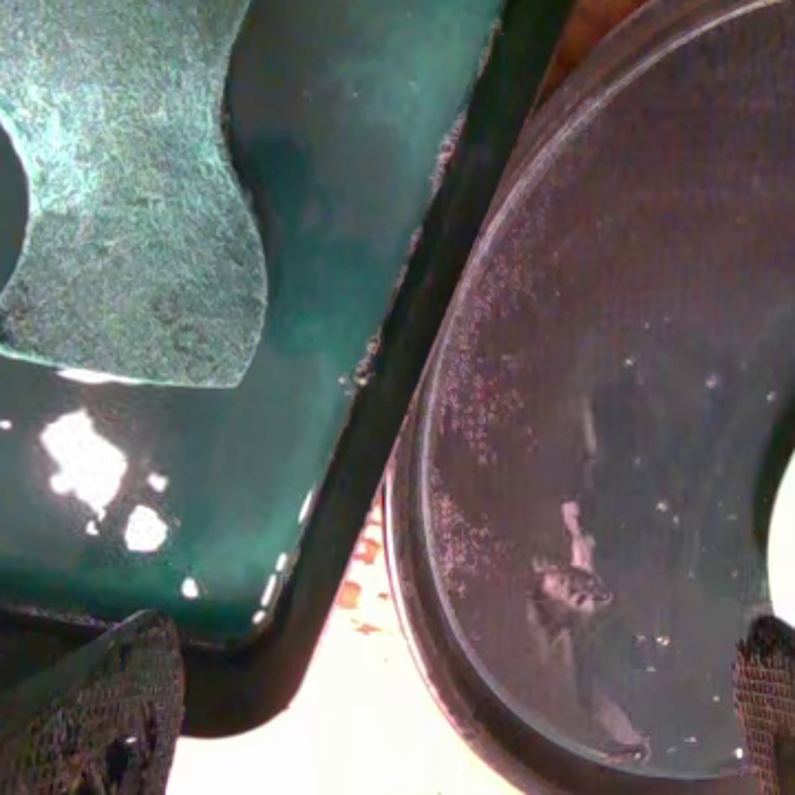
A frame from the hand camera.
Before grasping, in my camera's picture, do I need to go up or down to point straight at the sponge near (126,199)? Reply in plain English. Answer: Nudge it up.
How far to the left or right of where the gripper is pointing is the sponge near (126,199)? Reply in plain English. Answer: Roughly 84 mm left.
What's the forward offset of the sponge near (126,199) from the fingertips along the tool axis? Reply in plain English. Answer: 114 mm from the fingertips.
